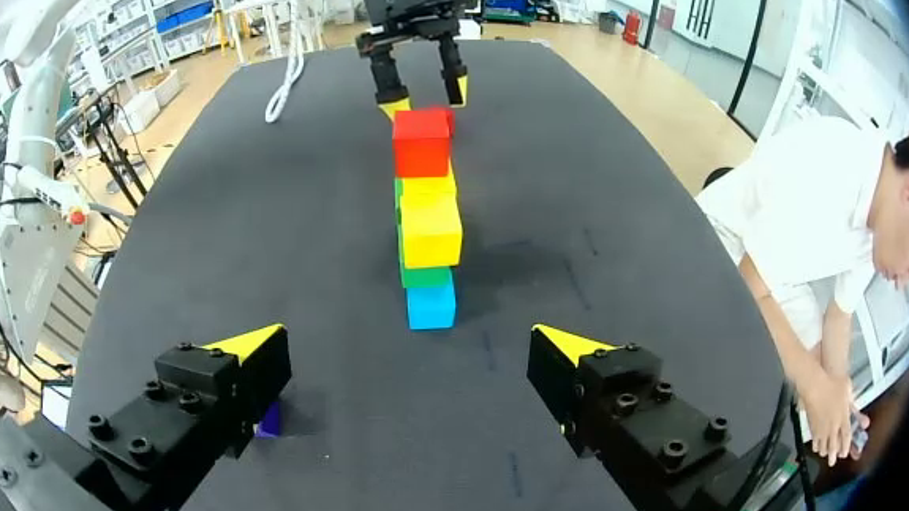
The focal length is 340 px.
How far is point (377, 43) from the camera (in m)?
0.287
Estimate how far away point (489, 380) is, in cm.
19.3
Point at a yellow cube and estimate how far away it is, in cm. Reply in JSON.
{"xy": [430, 217], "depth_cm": 17.5}
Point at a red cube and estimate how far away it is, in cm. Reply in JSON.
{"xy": [419, 130], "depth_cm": 18.0}
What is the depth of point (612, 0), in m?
3.304
